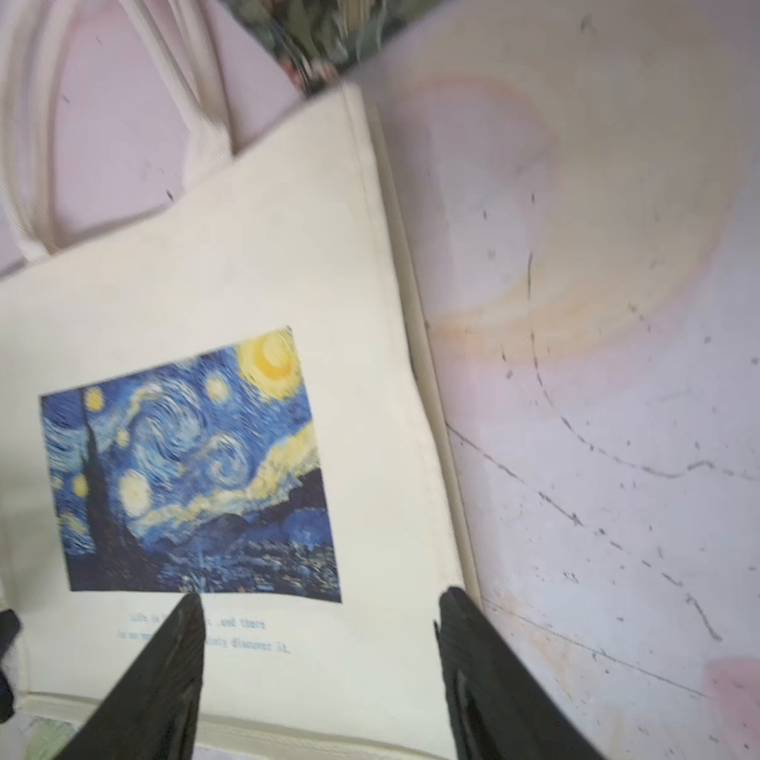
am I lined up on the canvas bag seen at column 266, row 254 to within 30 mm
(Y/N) N
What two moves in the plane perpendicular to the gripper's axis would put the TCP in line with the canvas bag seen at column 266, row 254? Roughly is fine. left: 0.03 m and up: 0.04 m
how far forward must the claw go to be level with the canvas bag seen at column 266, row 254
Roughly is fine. 0.18 m
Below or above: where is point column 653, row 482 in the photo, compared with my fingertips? above
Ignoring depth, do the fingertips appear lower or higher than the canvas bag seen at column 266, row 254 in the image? lower
